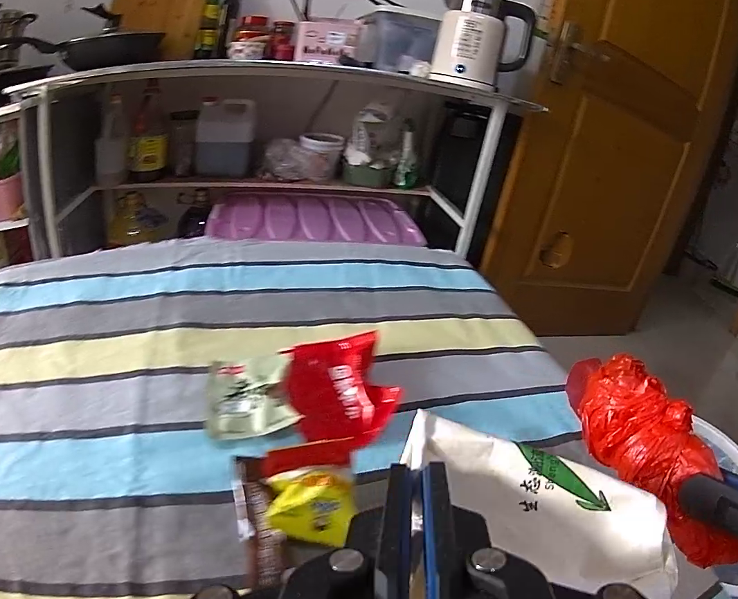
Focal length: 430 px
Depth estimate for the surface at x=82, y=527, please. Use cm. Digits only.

16.3

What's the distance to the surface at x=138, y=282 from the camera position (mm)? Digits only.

367

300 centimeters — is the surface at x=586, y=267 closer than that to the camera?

yes

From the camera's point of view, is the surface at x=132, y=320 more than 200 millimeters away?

yes

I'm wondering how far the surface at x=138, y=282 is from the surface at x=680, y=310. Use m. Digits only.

2.533

